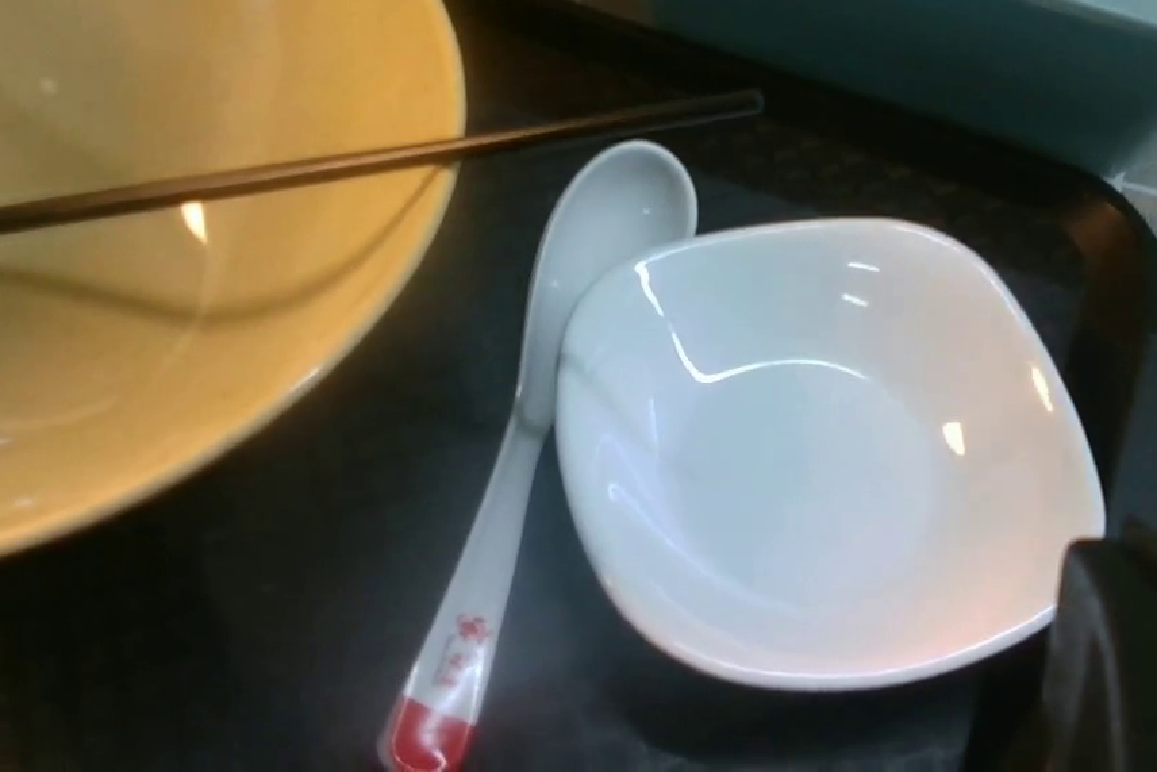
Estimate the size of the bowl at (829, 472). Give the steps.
Physical size ≈ 12.5 cm
Edges: (572, 513), (1068, 398)
Size in the image = sqrt((1068 - 572)^2 + (513 - 398)^2) = 509 px
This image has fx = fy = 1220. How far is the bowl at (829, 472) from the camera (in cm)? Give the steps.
Distance = focal length * physical size / size in the image = 1220 * 12.5 / 509 = 30.0 cm
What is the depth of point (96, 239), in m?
0.349
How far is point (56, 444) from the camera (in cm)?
30.6
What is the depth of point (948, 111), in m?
0.389
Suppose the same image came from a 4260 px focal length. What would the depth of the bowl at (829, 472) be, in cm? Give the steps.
Distance = focal length * physical size / size in the image = 4260 * 12.5 / 509 = 104.6 cm
